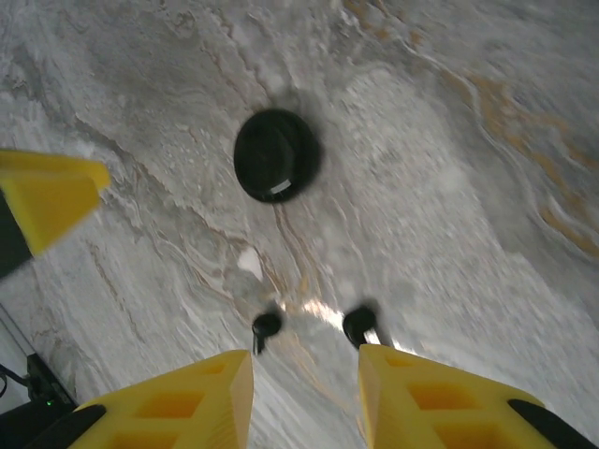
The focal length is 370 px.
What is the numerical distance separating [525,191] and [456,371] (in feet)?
0.292

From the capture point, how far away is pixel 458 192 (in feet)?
0.484

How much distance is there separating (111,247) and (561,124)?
1.112 ft

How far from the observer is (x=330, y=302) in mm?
193

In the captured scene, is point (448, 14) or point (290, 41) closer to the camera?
point (448, 14)

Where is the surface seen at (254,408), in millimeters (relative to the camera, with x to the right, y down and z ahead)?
(-31, 122, 241)

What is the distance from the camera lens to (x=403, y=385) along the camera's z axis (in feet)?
0.228

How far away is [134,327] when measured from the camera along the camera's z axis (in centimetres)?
32.6

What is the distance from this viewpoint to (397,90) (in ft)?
0.515

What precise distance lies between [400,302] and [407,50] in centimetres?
11.0

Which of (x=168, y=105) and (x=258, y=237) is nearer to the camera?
(x=258, y=237)

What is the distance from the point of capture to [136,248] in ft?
1.004

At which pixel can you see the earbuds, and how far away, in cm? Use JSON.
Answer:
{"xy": [267, 325], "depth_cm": 21.3}

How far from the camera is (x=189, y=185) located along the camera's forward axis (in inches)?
9.91

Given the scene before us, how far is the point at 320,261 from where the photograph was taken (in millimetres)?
194

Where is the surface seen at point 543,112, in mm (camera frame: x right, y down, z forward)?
(85, -39, 127)

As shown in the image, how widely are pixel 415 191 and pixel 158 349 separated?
255mm

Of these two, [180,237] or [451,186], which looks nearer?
[451,186]
